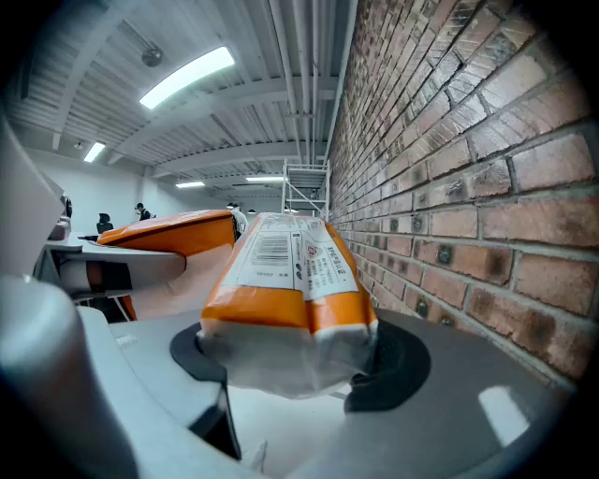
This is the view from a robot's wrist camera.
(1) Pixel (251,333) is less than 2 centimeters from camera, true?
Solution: nope
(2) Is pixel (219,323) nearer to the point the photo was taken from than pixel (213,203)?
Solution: yep
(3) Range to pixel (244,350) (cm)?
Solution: ~4.6 centimeters
